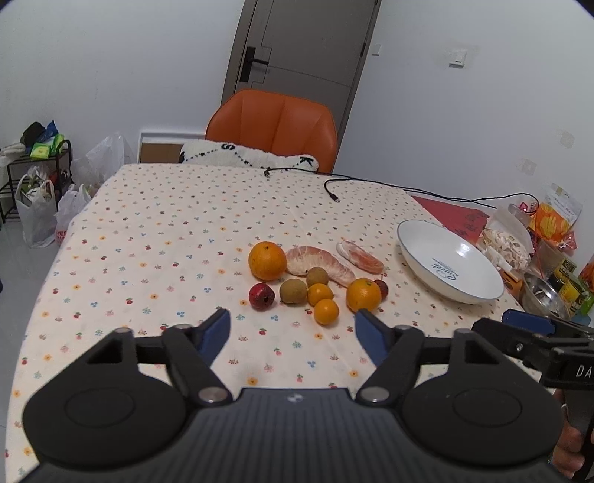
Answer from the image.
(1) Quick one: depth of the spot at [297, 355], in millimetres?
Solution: Approximately 229 mm.
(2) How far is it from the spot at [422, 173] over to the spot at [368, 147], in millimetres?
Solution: ~495 mm
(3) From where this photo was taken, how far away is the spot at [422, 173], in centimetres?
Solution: Close to 121.7 cm.
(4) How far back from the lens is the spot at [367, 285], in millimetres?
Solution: The spot at [367, 285] sits about 281 mm away.
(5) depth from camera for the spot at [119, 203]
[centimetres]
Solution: Approximately 35.3 cm.
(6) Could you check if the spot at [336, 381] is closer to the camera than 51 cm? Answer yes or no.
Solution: Yes
